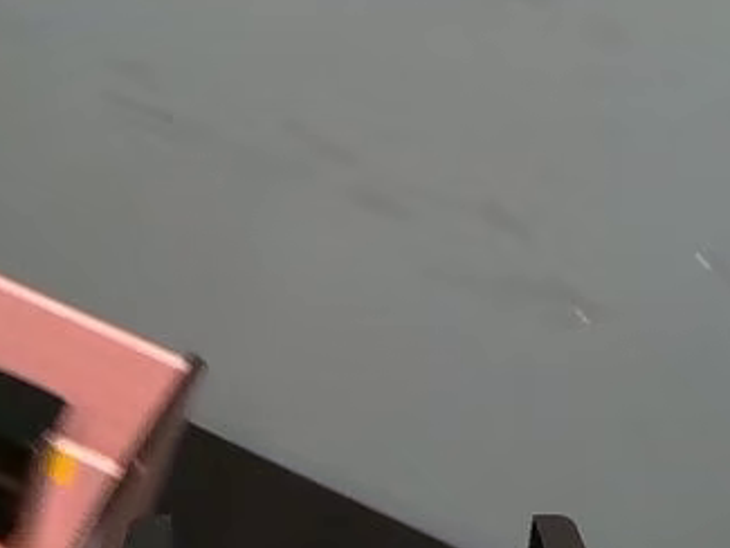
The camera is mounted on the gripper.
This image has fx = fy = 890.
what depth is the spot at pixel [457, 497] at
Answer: 51.2cm
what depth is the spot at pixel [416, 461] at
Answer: 50.7cm
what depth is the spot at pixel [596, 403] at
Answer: 47.3cm
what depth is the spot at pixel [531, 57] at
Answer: 41.1cm
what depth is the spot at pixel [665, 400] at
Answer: 46.6cm
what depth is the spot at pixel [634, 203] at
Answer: 42.9cm
